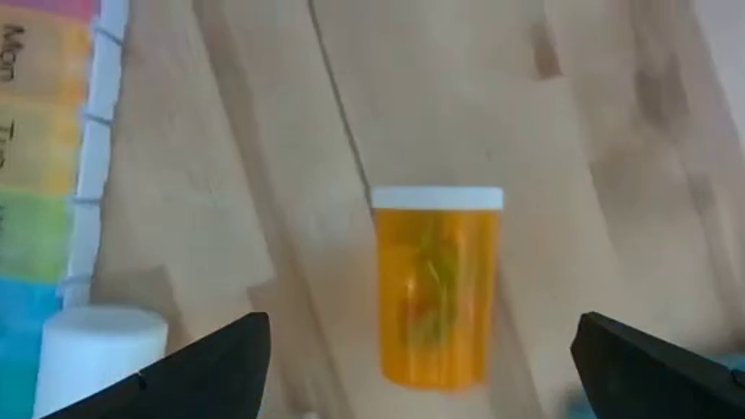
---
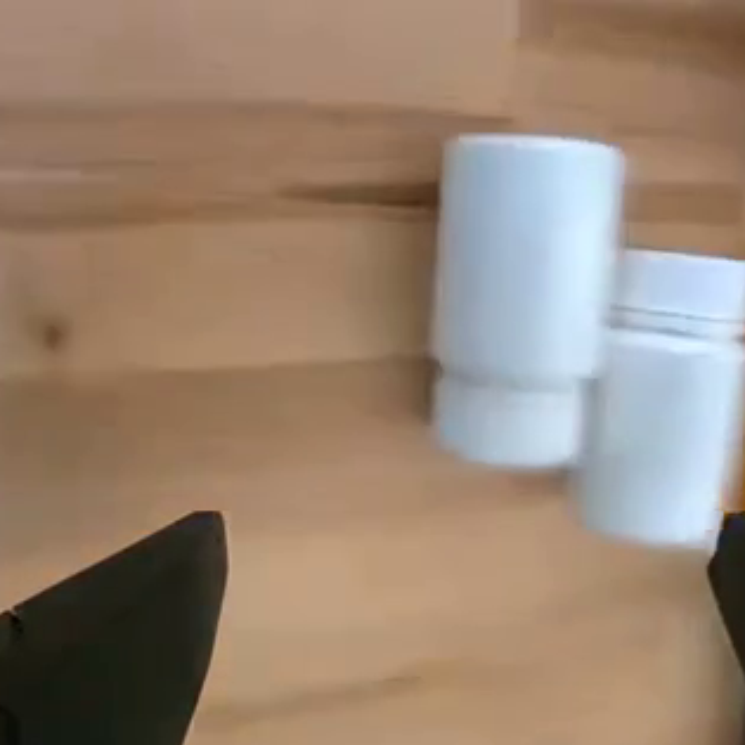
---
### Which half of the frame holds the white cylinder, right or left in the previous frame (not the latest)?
left

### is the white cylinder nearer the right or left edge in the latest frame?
right

